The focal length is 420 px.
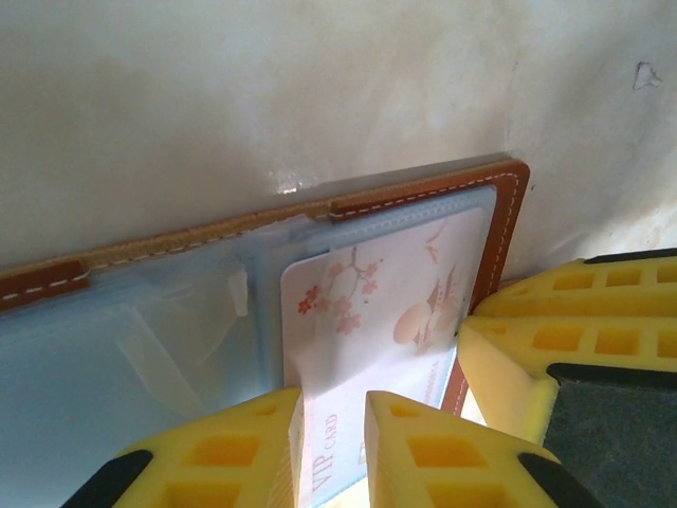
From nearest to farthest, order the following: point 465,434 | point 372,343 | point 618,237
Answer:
1. point 465,434
2. point 372,343
3. point 618,237

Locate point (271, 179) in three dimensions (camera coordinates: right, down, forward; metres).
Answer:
(-0.011, -0.014, 0.075)

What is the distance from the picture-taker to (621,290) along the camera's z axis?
0.104 meters

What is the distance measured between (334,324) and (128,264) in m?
0.043

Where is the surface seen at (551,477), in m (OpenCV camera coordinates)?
(0.031, 0.031, 0.057)

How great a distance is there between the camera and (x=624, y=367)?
0.080 metres

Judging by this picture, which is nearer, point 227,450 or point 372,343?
point 227,450

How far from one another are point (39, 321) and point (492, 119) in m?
0.098

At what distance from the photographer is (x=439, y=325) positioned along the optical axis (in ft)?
0.376

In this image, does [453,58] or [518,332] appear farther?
[518,332]

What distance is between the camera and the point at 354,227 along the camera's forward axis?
0.084 m

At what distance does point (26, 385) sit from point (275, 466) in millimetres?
44

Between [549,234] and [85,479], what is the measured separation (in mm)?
140

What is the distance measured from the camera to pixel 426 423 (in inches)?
2.88

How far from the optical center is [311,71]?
0.227 feet

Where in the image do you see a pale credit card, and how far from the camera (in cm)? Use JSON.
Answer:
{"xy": [376, 307], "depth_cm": 9.6}

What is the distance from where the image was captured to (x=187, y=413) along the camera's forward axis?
89 millimetres

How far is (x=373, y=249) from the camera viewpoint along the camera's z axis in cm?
8.7
